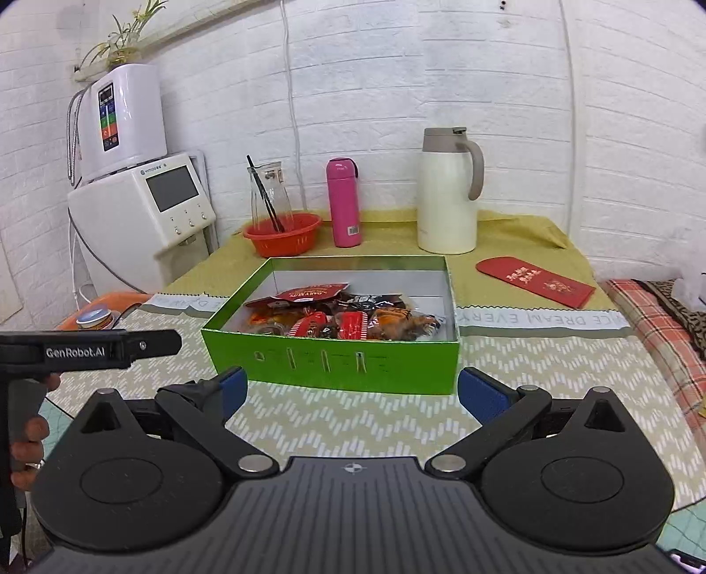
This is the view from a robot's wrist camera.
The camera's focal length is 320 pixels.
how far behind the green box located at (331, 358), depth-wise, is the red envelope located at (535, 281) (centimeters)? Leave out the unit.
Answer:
19.5
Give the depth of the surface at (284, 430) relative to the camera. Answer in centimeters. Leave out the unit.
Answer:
29.8
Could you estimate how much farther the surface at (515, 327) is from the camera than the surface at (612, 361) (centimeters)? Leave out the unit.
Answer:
9.8
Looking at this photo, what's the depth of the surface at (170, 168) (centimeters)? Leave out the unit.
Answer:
73.3
